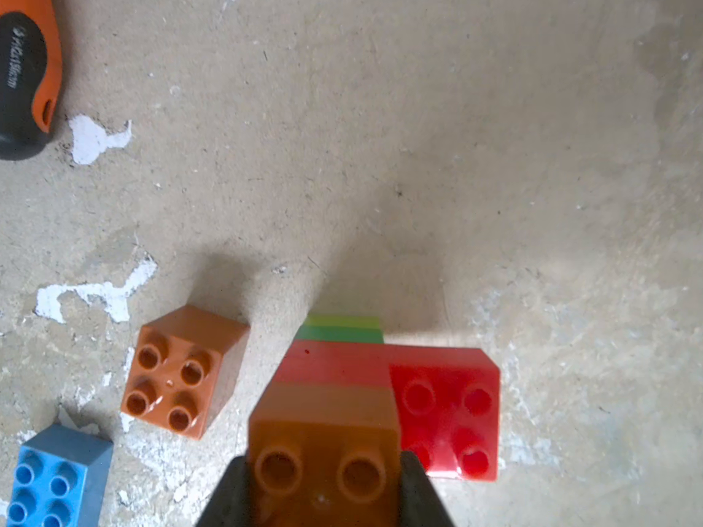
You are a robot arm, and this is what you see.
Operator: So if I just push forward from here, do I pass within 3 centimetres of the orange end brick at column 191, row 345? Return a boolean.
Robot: false
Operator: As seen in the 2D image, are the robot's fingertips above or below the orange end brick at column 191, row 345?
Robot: below
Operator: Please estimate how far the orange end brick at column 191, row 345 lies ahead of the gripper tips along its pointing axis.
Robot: 5.4 centimetres
